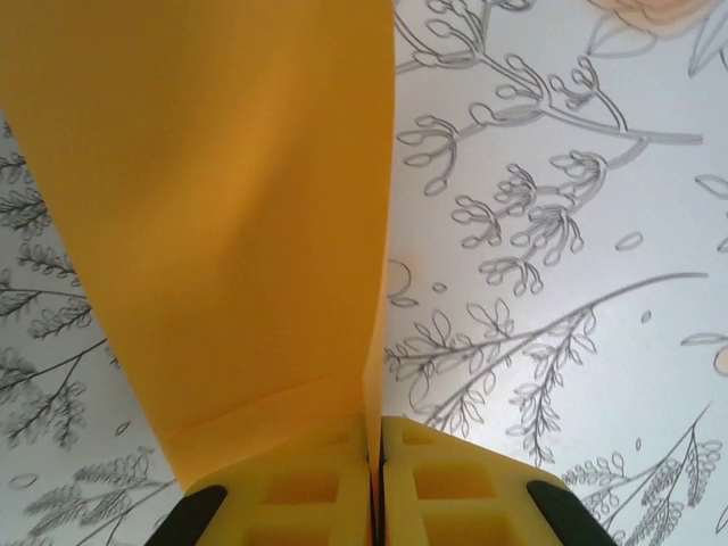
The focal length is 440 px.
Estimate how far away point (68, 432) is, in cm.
11.1
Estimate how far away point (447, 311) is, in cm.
10.9
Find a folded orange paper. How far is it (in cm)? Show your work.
Position in the image: (228, 228)
Edge pixels: (65, 244), (385, 244)
Size in pixels = 385 - 65 = 320 px
True size ≈ 7.5 cm
Depth = focal length * true size / size in pixels = 440 * 7.5 / 320 = 10.3 cm
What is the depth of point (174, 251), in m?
0.101
